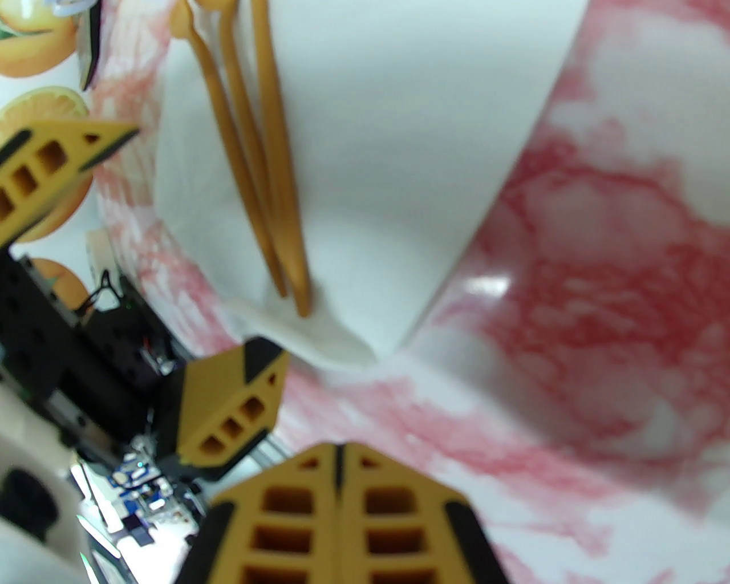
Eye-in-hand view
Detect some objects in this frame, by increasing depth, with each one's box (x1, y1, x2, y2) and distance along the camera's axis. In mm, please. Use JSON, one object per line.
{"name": "white napkin", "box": [155, 0, 587, 368], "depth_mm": 91}
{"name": "wooden utensil", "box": [169, 0, 287, 297], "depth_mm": 133}
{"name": "wooden utensil", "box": [252, 0, 312, 317], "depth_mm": 134}

